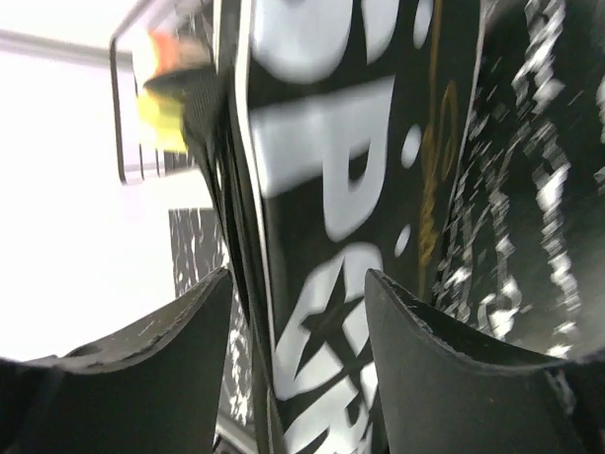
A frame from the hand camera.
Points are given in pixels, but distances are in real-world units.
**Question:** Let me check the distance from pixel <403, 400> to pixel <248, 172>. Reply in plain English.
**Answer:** approx 90 millimeters

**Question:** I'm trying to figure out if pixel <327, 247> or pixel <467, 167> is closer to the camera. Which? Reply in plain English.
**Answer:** Pixel <327, 247>, it seems.

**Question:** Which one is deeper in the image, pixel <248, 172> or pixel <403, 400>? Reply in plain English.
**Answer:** Pixel <248, 172> is further away.

